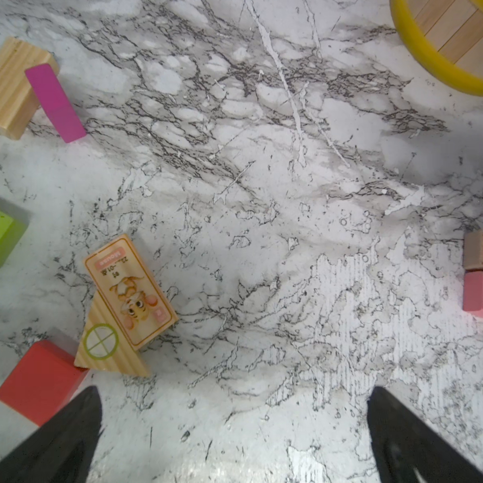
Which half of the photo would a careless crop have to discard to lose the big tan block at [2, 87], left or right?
left
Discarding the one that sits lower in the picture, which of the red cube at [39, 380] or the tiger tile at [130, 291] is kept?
the tiger tile
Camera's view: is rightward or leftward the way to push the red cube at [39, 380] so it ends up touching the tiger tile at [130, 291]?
rightward
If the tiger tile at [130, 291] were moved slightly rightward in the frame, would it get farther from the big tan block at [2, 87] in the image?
yes
